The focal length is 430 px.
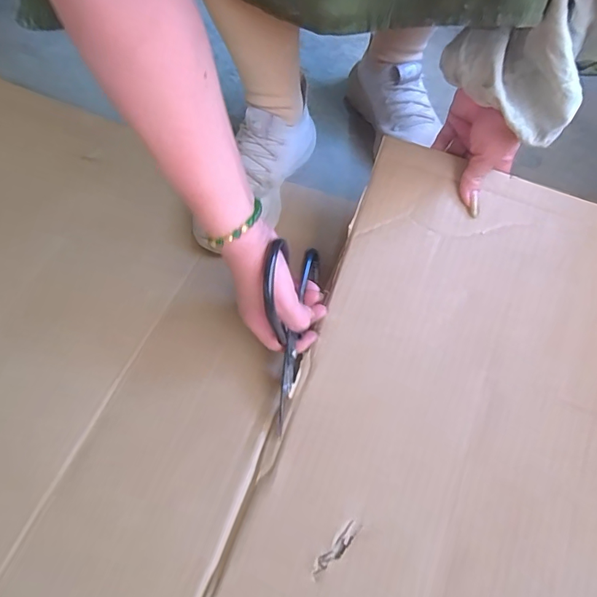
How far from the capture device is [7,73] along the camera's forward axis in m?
0.715

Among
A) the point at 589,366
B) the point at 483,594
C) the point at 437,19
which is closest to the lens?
the point at 437,19

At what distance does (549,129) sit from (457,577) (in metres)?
0.371

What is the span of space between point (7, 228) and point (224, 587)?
1.787 feet

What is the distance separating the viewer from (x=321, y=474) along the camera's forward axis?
38.5 cm

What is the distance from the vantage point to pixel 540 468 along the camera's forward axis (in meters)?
0.382

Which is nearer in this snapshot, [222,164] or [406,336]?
[222,164]

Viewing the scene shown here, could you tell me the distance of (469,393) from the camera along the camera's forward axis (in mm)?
404

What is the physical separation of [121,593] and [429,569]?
0.259 m

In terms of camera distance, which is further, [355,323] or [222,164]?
[355,323]

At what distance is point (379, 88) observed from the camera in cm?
57.1

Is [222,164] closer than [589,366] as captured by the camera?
Yes

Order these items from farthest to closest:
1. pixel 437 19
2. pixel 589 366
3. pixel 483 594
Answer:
pixel 589 366, pixel 483 594, pixel 437 19

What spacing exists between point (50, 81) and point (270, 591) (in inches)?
32.13

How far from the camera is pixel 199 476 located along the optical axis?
388 millimetres

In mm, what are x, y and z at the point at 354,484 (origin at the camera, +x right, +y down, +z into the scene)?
(51, 167, 383)

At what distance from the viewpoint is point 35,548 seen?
1.209 feet

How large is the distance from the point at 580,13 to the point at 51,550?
578mm

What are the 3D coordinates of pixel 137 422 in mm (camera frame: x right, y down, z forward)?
(-158, 123, 419)

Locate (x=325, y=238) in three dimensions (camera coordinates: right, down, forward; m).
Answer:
(0.035, -0.076, 0.542)

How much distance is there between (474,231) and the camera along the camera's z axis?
0.434 metres

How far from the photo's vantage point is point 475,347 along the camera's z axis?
0.413 m

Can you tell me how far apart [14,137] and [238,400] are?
21.46 inches
